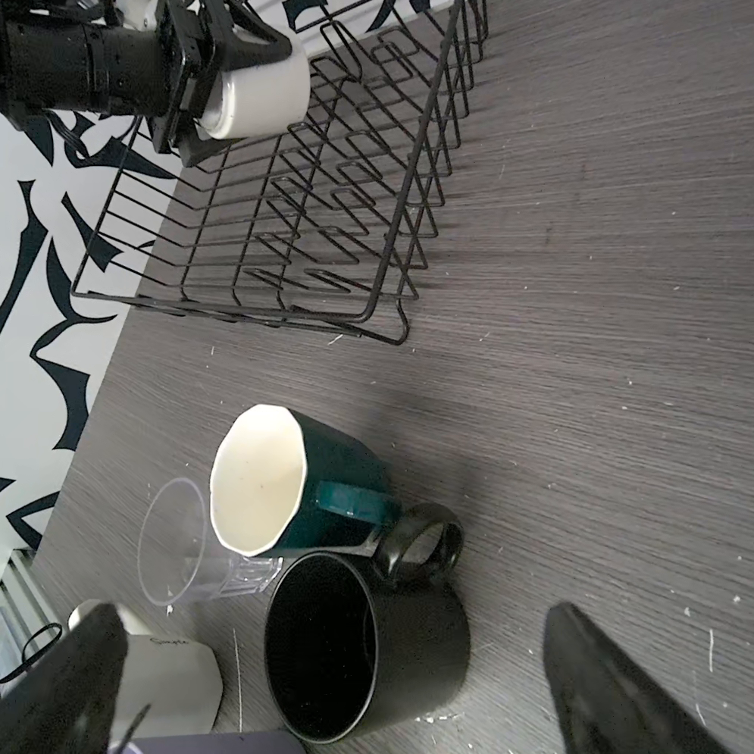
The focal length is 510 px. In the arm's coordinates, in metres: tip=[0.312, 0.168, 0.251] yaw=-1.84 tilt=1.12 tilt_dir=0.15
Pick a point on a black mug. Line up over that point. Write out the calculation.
Black mug: at (401, 664)
Spot straight below the gripper: (650, 636)
Offset right in the picture ≈ -0.099 m
Offset up in the picture ≈ -0.013 m
Picture right, in the arm's axes = (cos(yaw), sin(yaw)) = (cos(-1.84), sin(-1.84)) = (-0.266, -0.964)
Picture up, in the arm's axes = (-sin(yaw), cos(yaw)) = (0.964, -0.266)
Move = offset right × picture right + offset up × picture up = -0.099 × (-0.266, -0.964) + (-0.013) × (0.964, -0.266) = (0.014, 0.099) m
New position = tip + move = (0.312, 0.168) + (0.014, 0.099) = (0.326, 0.267) m
Length of the move = √(0.014² + 0.099²) = 0.100 m
Lined up before moving (within 0.02 m)? 0.100 ≥ 0.02, so no
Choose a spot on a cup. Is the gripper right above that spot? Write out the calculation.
Cup: at (270, 500)
Spot straight below the gripper: (650, 636)
Offset right in the picture ≈ -0.200 m
Offset up in the picture ≈ 0.074 m
Picture right, in the arm's axes = (cos(yaw), sin(yaw)) = (cos(-1.84), sin(-1.84)) = (-0.266, -0.964)
Picture up, in the arm's axes = (-sin(yaw), cos(yaw)) = (0.964, -0.266)
Move = offset right × picture right + offset up × picture up = -0.200 × (-0.266, -0.964) + 0.074 × (0.964, -0.266) = (0.125, 0.173) m
New position = tip + move = (0.312, 0.168) + (0.125, 0.173) = (0.437, 0.341) m
Length of the move = √(0.125² + 0.173²) = 0.213 m
Lined up (within 0.02 m)? 0.213 ≥ 0.02, so no
